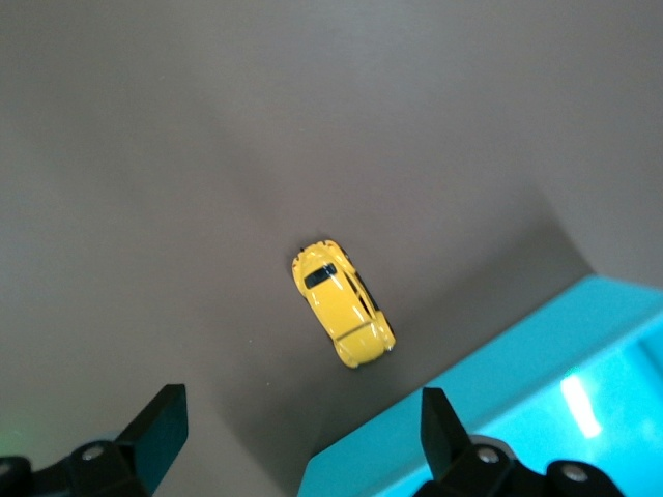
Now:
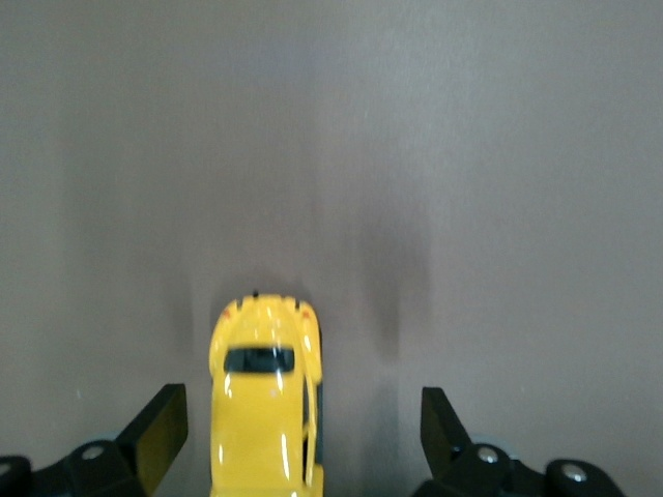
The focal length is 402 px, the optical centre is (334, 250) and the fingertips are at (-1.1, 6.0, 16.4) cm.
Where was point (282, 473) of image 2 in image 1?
[358, 317]
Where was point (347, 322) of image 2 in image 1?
[354, 238]
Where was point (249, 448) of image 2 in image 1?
[340, 317]
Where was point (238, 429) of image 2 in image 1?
[331, 312]
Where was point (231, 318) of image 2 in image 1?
[297, 266]
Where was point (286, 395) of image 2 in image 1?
[341, 284]
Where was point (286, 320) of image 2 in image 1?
[322, 252]
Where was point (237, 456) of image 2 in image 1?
[337, 323]
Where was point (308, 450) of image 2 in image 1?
[365, 302]
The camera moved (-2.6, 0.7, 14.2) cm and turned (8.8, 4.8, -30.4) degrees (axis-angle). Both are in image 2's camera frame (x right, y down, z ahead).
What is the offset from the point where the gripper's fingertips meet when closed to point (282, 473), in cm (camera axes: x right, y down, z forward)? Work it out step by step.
Same point in image 1: (358, 317)
Lens distortion: small
Corrected for the turn = (358, 317) rotated by (-8.8, -4.8, 30.4) degrees = (271, 374)
Shift in y = 374 - 473 = -99 px
Pixels from centre = 374 - 250 = 124 px
Depth = (focal length × move down - pixels from centre × move ahead) / shift = (402 × 0.7 - 124 × 14.2) / (-99) = (281.4 - 1760.8) / (-99) = -1479.4 / (-99) = 14.9 cm
Right of the camera = (x - centre x) × depth / focal length = (282 - 334) × 14.9 / 402 = -1.9 cm
Down from the camera = (y - centre y) × depth / focal length = (473 - 250) × 14.9 / 402 = 8.3 cm
Offset = (right, down, depth) - fingertips = (-1.9, 8.3, 14.9) - (-1.1, 6.0, 16.4) = (-0.8, 2.3, -1.5) cm
Between the fingers? no
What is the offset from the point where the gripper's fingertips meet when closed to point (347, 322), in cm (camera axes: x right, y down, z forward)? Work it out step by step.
Same point in image 1: (354, 238)
Lens distortion: small
Corrected for the turn = (354, 238) rotated by (-8.8, -4.8, 30.4) degrees = (309, 300)
Shift in x = 309 - 347 = -38 px
Pixels from centre = 309 - 334 = -25 px
Depth = (focal length × move right - pixels from centre × move ahead) / shift = (402 × (-2.6) - (-25) × 14.2) / (-38) = (-1045.2 - (-355)) / (-38) = -690.2 / (-38) = 18.2 cm
Right of the camera = (x - centre x) × depth / focal length = (347 - 334) × 18.2 / 402 = 0.6 cm
Down from the camera = (y - centre y) × depth / focal length = (322 - 250) × 18.2 / 402 = 3.3 cm
Offset = (right, down, depth) - fingertips = (0.6, 3.3, 18.2) - (-1.1, 6.0, 16.4) = (1.7, -2.7, 1.8) cm
Between the fingers? no
